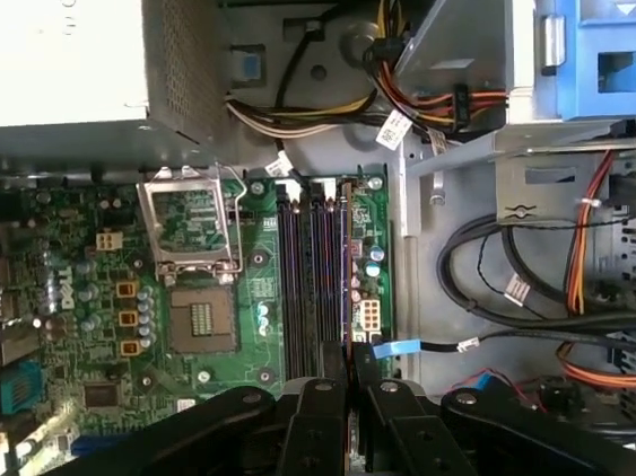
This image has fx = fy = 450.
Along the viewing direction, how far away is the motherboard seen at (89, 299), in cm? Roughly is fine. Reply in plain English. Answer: The photo places the motherboard seen at (89, 299) at a depth of 27 cm.
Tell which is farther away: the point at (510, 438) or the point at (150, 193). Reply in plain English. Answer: As for the point at (510, 438) and the point at (150, 193), the farther away is the point at (150, 193).
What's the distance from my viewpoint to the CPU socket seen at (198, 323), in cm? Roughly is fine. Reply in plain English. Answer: The distance from the camera to the CPU socket seen at (198, 323) is 28 cm.
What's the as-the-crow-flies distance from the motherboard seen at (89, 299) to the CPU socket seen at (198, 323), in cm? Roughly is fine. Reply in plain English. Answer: The distance from the motherboard seen at (89, 299) to the CPU socket seen at (198, 323) is 7 cm.
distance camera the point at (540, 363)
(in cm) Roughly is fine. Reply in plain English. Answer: The depth of the point at (540, 363) is 29 cm.
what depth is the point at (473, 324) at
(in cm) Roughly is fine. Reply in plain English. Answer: The point at (473, 324) sits 29 cm from the camera.
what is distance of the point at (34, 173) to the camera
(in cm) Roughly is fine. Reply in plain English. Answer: As far as I can tell, the point at (34, 173) is 27 cm from the camera.
